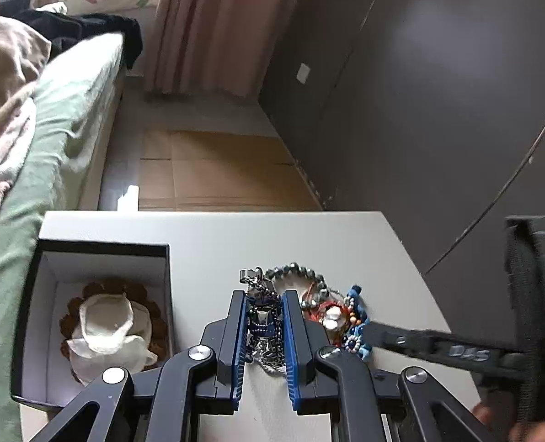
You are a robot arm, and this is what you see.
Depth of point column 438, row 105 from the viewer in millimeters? 610 mm
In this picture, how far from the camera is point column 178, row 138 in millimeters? 1144 mm
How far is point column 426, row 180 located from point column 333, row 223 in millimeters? 481 mm
